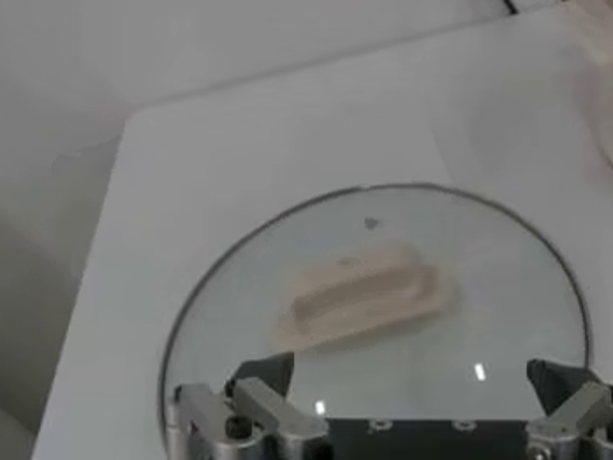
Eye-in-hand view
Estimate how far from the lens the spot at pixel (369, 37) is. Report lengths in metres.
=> Close to 0.646 metres.
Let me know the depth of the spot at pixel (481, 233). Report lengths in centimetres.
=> 41.4 centimetres.
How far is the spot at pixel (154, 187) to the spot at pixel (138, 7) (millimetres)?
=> Roughly 189 millimetres.
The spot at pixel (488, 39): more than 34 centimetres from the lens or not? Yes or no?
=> yes
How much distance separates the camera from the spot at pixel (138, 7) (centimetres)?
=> Close to 60.2 centimetres.
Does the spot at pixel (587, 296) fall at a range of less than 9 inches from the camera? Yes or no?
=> no
